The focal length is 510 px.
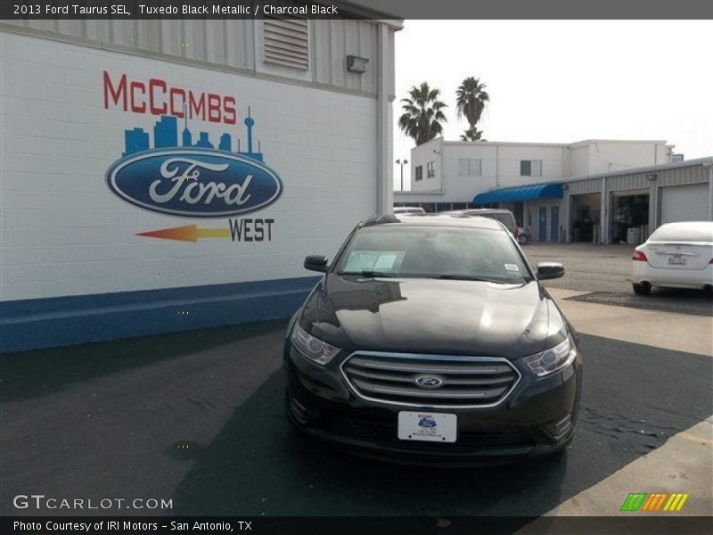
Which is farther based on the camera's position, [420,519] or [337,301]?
[337,301]

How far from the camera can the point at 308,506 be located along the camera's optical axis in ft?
9.09

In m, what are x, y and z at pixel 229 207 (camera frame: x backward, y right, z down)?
(-7.11, -1.77, -0.84)

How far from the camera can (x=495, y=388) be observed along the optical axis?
8.91ft

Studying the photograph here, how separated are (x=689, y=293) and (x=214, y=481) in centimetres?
1053

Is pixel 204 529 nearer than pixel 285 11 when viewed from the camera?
Yes

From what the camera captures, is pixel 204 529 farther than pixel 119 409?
No

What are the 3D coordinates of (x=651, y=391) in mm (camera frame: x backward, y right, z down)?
(-4566, 2637, 1113)

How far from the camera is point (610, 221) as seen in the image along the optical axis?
27.4m

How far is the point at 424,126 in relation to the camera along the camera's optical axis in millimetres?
47875

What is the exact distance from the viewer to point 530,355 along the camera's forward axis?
9.23 ft

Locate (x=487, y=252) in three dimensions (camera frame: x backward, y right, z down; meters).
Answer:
(-4.28, 1.10, -0.12)

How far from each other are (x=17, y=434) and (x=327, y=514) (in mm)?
2466

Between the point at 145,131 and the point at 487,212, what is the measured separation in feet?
57.8

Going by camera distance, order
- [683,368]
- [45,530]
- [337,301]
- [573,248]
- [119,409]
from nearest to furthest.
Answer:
[45,530] < [337,301] < [119,409] < [683,368] < [573,248]

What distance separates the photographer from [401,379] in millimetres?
2721

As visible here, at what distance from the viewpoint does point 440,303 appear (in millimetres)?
3283

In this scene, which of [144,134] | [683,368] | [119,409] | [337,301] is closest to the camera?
[337,301]

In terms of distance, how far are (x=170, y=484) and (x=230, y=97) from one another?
5440 millimetres

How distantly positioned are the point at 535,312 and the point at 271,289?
497 cm

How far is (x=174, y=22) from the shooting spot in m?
6.49

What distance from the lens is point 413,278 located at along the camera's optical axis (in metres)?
3.86

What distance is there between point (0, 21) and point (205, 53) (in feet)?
7.34
